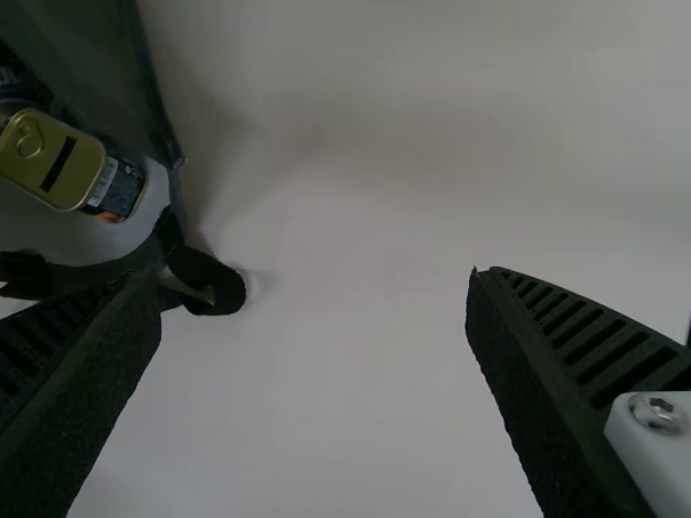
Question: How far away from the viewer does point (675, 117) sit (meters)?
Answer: 0.265

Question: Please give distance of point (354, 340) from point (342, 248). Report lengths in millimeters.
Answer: 61

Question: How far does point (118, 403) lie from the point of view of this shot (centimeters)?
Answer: 9.3

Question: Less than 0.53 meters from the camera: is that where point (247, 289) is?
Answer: yes

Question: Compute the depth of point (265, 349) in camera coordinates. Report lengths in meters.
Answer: 0.303

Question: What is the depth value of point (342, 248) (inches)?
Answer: 11.9

